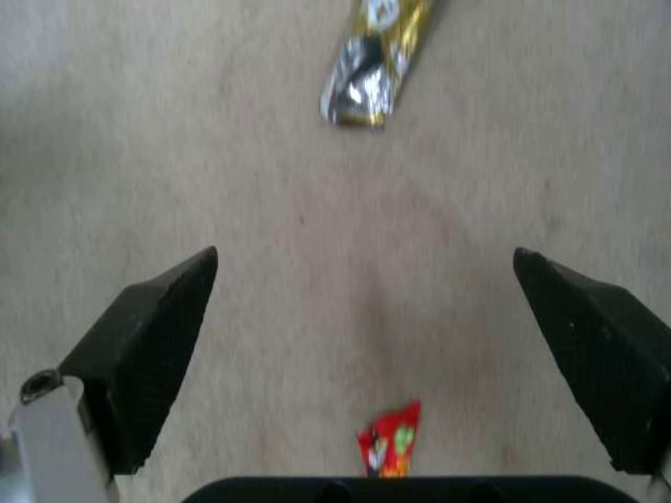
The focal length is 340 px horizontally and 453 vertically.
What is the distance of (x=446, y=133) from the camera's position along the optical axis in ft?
0.799

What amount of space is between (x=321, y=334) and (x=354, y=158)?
0.328 feet

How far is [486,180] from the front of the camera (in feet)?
0.772

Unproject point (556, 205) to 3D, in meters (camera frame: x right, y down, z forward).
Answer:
(0.152, -0.023, 0.226)

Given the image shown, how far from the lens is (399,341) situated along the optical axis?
0.228 m

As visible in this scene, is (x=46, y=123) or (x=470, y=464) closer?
(x=470, y=464)

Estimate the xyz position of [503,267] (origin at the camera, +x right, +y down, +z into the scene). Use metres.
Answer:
(0.114, 0.009, 0.226)

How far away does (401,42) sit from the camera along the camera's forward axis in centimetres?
23.8

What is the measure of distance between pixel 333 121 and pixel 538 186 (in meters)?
0.150

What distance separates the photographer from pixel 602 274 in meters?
0.217

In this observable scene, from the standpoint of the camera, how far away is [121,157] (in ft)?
0.910

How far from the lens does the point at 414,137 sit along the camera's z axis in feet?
0.807

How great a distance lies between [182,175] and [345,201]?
0.437 feet

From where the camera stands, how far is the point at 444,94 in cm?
24.8

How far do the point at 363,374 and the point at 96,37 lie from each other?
1.052ft

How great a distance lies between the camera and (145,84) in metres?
0.285

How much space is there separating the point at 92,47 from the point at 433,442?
0.373 meters

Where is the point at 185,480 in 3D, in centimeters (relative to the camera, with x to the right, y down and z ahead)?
(-10.5, 12.1, 23.3)

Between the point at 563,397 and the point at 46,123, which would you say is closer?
the point at 563,397

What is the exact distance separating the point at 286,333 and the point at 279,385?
2.7cm

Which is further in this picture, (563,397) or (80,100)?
(80,100)
